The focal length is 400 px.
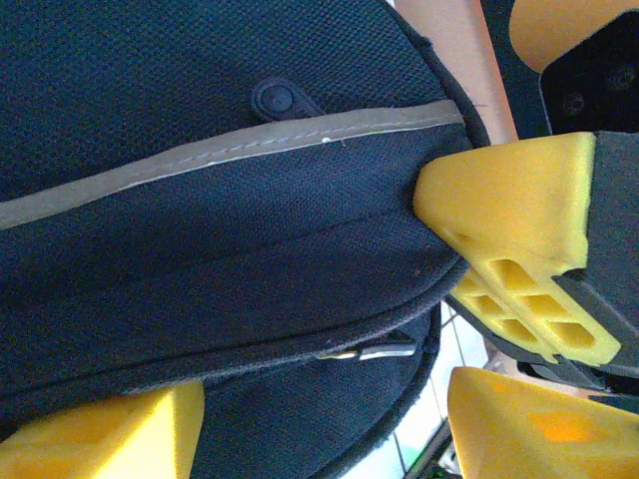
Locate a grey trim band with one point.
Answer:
(200, 160)

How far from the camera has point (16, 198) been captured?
3.03 inches

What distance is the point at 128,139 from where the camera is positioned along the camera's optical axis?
85 mm

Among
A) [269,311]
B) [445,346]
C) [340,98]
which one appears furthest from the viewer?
[445,346]

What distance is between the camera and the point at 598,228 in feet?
0.277

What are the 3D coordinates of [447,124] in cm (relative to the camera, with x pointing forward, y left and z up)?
(10.7, -3.5, 3.2)

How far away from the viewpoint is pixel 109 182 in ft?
0.268

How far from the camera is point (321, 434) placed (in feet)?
0.373

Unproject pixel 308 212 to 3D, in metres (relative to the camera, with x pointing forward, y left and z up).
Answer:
(0.092, 0.002, 0.007)

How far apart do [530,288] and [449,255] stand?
0.065 ft

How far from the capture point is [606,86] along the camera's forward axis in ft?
0.482

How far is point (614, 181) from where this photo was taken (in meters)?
0.088

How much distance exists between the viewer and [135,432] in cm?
6.3

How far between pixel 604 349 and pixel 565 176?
0.044 metres

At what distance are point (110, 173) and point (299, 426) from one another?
0.271ft

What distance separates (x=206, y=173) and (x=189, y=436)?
0.058 m

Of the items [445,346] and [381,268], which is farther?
[445,346]
